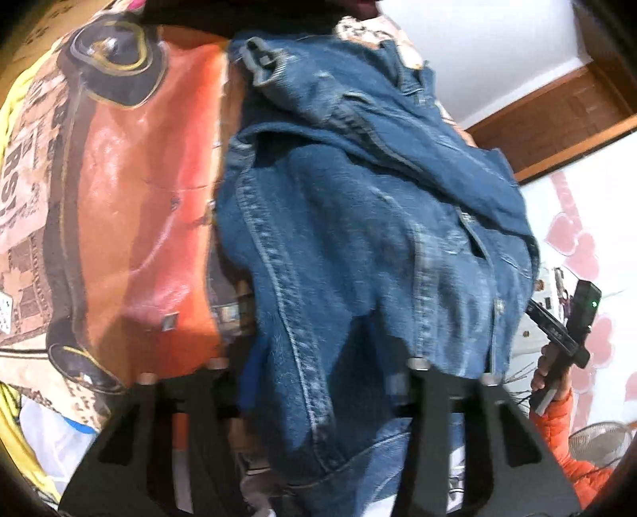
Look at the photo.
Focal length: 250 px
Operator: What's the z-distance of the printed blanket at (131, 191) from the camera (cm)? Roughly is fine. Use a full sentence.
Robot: The printed blanket at (131, 191) lies at roughly 11 centimeters from the camera.
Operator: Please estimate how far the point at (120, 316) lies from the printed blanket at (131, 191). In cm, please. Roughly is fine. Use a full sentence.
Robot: The vector from the point at (120, 316) to the printed blanket at (131, 191) has a length of 8 centimeters.
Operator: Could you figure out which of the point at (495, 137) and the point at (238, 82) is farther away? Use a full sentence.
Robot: Comparing how far the point at (495, 137) and the point at (238, 82) are from the camera, the farther is the point at (495, 137).
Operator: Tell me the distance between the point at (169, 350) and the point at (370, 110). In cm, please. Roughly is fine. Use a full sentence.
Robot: The direct distance between the point at (169, 350) and the point at (370, 110) works out to 23 centimeters.
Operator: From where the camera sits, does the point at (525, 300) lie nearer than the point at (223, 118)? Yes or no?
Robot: no
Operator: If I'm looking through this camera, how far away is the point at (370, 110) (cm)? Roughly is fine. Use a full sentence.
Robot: From the viewpoint of this photo, the point at (370, 110) is 18 centimeters away.
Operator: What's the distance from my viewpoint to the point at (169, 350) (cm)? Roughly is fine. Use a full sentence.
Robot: Along the camera's viewing axis, the point at (169, 350) is 11 centimeters out.
